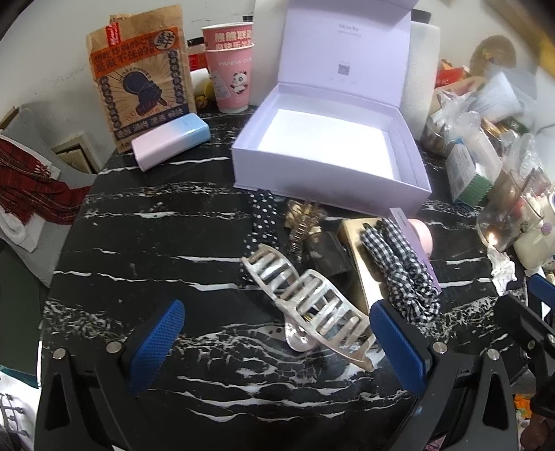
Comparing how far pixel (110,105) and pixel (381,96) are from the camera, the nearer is pixel (110,105).
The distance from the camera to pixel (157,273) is 20.1cm.
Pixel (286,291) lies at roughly 14.7cm from the camera.
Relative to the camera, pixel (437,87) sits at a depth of 26.1cm.
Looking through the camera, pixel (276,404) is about 13.9cm away.
